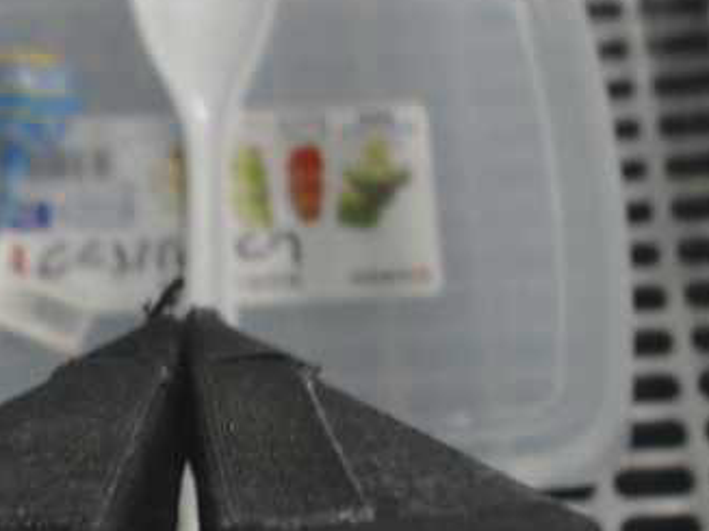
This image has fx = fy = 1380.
Operator: How far away from the viewer does the point at (x=651, y=451) sit? Round it.
Robot: 43 cm
Operator: Quick one: depth of the container @ (x=478, y=102)? Round it. Answer "not visible" if you can't see it.
Robot: 37 cm
